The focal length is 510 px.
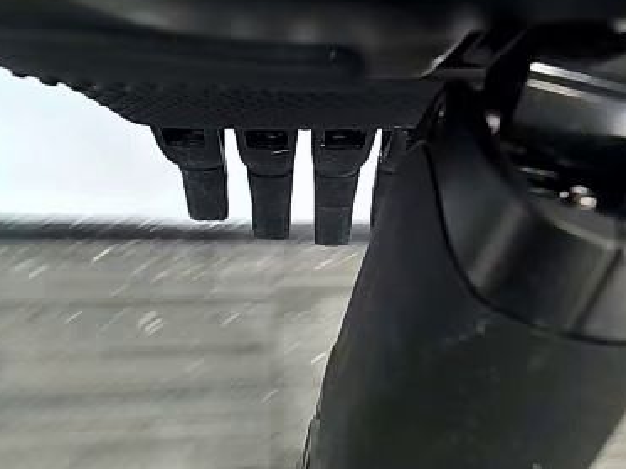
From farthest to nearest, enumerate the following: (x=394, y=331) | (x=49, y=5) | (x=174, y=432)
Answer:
(x=174, y=432) → (x=394, y=331) → (x=49, y=5)

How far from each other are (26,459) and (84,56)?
60.7 cm

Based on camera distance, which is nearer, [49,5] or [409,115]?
[49,5]

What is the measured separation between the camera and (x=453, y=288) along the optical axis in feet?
0.203

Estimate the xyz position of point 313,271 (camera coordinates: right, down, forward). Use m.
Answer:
(0.001, 0.042, 0.594)

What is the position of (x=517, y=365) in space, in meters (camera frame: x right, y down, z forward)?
(0.024, 0.015, 0.061)

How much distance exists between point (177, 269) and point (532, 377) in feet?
1.801

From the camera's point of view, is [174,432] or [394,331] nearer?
[394,331]

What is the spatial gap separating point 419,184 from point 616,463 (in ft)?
2.232

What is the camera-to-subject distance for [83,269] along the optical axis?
0.570 meters

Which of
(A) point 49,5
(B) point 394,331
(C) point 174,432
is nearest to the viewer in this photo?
(A) point 49,5

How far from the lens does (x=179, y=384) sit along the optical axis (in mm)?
565

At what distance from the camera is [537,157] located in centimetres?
6.3

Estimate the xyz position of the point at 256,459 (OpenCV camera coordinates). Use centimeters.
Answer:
(-6.1, 24.1, 56.3)

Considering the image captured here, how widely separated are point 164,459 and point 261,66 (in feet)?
1.896

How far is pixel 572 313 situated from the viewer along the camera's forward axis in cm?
5.6

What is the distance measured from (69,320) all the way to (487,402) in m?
0.578

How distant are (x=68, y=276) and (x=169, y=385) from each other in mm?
164

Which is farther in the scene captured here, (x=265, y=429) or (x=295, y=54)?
(x=265, y=429)

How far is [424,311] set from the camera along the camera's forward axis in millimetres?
67

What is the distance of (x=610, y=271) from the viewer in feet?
0.172

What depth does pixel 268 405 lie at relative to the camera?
571mm

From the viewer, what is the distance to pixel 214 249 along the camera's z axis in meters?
0.587
